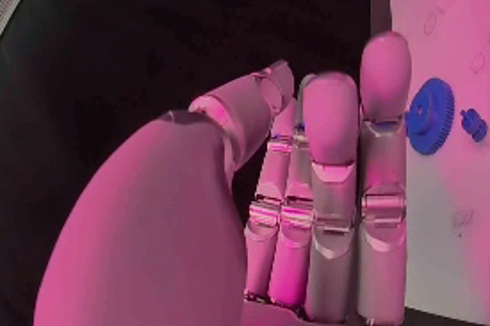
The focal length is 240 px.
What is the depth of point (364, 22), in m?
0.67
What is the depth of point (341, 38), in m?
0.67
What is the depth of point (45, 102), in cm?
75.6
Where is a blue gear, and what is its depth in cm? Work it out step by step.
Position in the image: (430, 118)
Endpoints: (430, 79), (430, 154)
Span in the image = 154 - 79 = 75 px
True span ~ 5.3 cm
Depth = focal length * true span / span in the image = 240 * 5.3 / 75 = 17.0 cm
